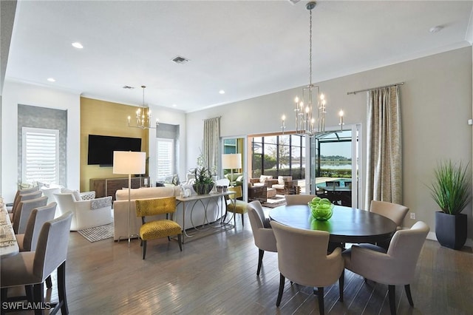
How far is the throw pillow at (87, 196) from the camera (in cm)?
501.6
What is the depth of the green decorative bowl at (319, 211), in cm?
259.2
